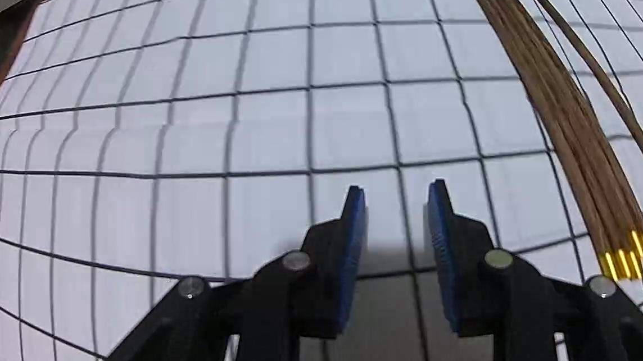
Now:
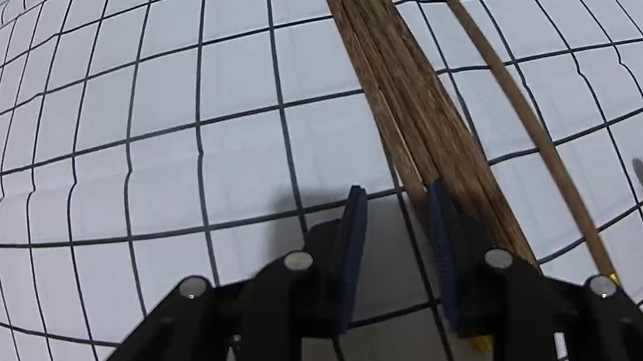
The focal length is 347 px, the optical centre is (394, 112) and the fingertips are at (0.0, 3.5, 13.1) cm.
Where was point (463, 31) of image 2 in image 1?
[572, 46]
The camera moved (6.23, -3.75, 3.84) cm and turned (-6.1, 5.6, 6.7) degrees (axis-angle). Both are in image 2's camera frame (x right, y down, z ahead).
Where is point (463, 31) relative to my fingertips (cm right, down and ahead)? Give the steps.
In image 1: (572, 46)
Lens distortion: too large to triangulate
Depth by eye ≈ 17.7 cm
Right of the camera ≈ 3.7 cm
Down from the camera ≈ -4.3 cm
From the fingertips = (right, down, depth) - fingertips = (3.7, -4.3, 17.7) - (0.0, 3.5, 13.1) = (3.7, -7.8, 4.6) cm
Between the fingers? no
